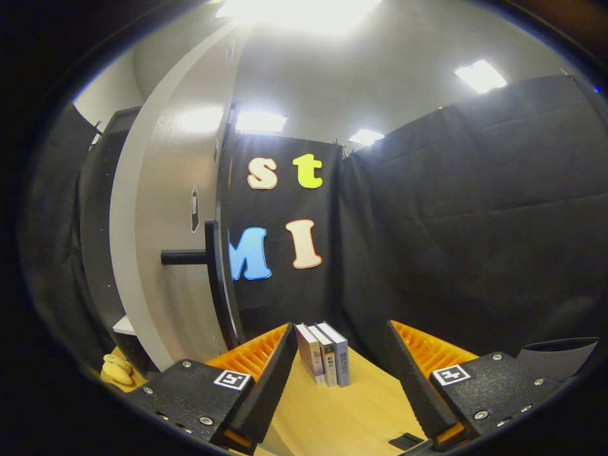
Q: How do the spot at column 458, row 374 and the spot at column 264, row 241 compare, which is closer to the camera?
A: spot at column 458, row 374
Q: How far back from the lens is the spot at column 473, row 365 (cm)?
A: 4.9
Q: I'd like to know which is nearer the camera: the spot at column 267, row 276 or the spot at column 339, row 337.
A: spot at column 339, row 337
